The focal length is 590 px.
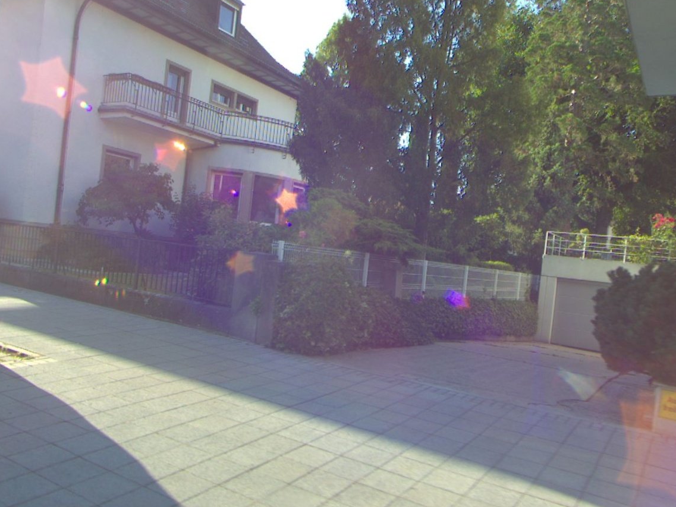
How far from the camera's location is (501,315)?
16020mm

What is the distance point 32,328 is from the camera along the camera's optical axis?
7176 millimetres

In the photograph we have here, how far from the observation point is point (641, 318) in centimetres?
536

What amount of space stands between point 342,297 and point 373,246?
2.86 meters

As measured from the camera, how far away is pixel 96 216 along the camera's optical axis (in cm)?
1582

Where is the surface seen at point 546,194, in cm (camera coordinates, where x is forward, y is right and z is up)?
(2179, 775, 213)

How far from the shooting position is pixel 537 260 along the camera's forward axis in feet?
73.4

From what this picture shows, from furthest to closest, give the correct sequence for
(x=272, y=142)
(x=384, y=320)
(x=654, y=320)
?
1. (x=272, y=142)
2. (x=384, y=320)
3. (x=654, y=320)

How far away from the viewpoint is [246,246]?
26.7 feet

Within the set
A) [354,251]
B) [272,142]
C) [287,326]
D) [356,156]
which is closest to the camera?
[287,326]

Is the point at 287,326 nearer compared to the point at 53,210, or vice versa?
the point at 287,326

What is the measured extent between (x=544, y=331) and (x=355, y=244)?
38.8 ft

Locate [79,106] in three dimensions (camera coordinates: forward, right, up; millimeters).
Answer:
(16988, -7425, 4077)

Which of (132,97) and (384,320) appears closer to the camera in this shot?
(384,320)

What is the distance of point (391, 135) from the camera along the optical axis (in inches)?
509

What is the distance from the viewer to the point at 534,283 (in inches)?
805

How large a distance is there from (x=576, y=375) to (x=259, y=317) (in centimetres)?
446

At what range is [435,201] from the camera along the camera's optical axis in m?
14.0

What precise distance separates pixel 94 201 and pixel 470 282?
10227 millimetres

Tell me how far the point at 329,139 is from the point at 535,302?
10300mm

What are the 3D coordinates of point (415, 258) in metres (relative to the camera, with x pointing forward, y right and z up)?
(10.38, 1.37, -0.09)

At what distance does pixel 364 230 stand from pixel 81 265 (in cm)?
892

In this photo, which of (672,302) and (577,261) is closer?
(672,302)
